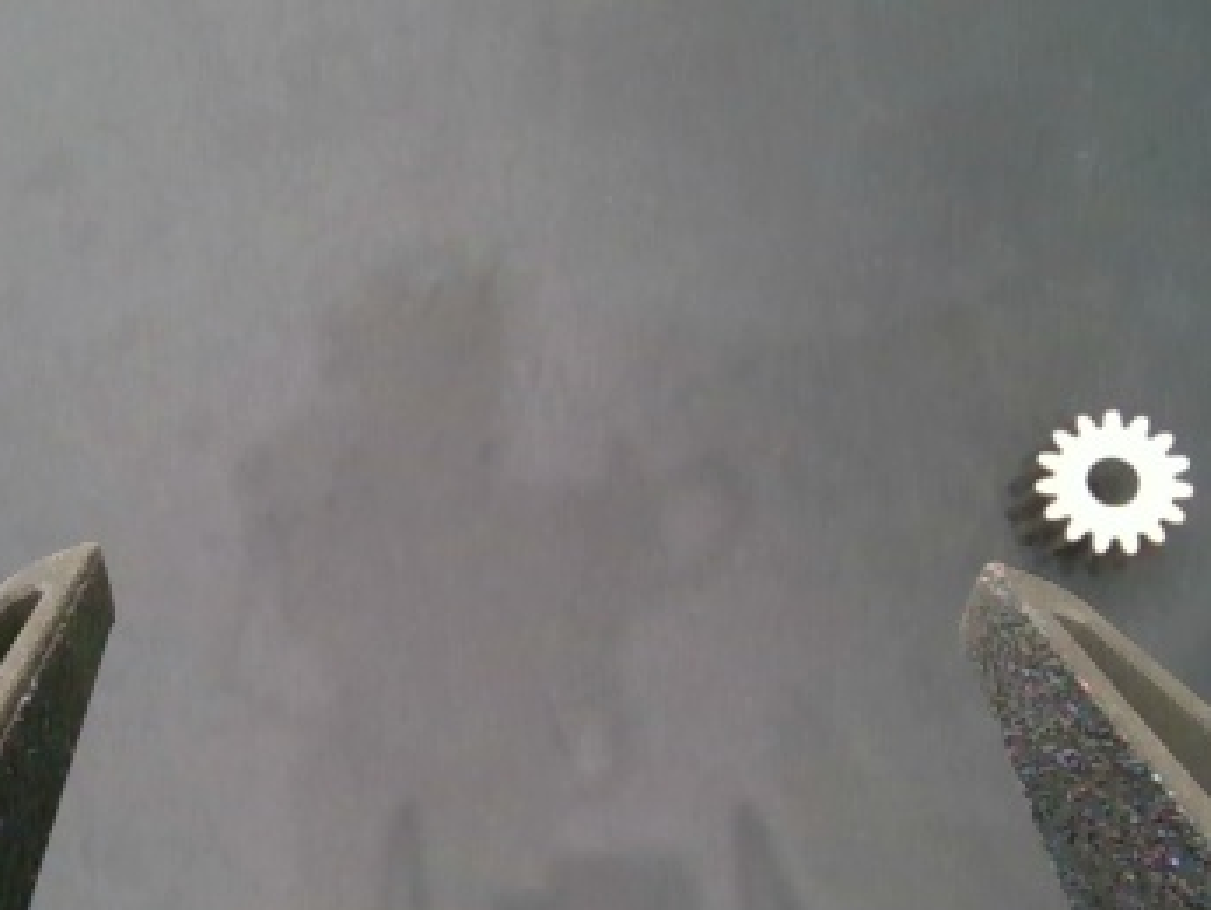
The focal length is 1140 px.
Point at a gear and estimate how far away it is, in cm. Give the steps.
Position in the image: (1111, 449)
Opposite edges: (1074, 429), (1155, 543)
Size in the image = √((1155 - 1074)² + (543 - 429)²) = 140 px
True size ≈ 3.9 cm
Distance from the camera = focal length · true size / size in the image = 1140 · 3.9 / 140 = 31.8 cm
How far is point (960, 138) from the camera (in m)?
0.375
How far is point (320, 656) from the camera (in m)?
0.372
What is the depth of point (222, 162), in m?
0.405
